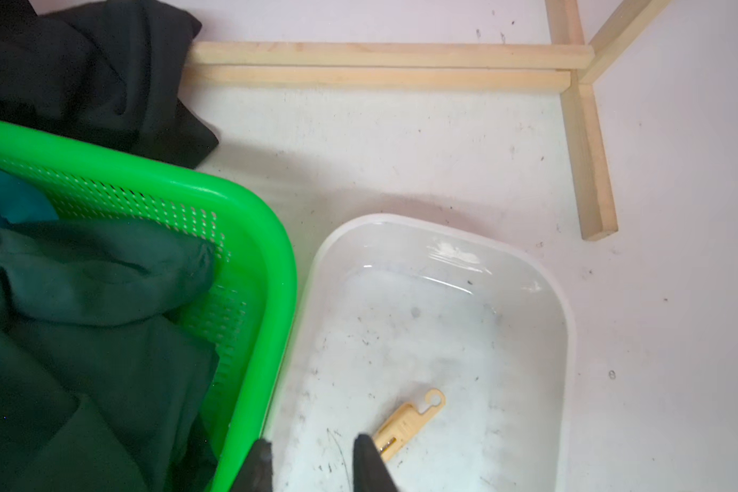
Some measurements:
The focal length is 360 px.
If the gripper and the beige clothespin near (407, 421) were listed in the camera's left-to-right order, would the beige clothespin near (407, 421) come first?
no
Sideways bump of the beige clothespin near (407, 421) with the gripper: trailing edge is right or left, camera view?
left
